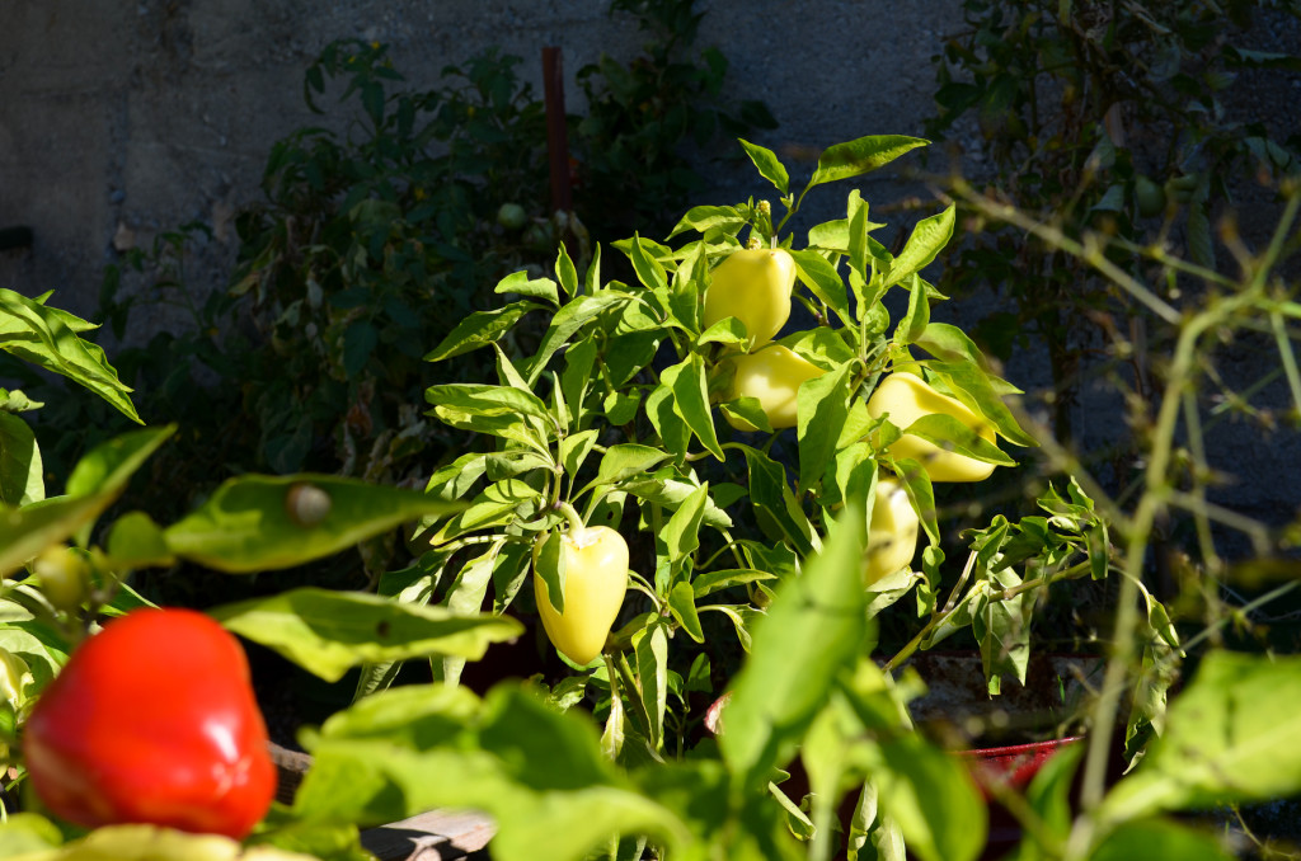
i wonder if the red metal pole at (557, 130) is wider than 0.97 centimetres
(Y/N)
Y
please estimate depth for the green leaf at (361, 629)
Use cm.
70.9 centimetres
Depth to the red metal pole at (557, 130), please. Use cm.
206.3 centimetres
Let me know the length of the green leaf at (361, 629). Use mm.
120 millimetres
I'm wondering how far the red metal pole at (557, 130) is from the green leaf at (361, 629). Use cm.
141.8 centimetres
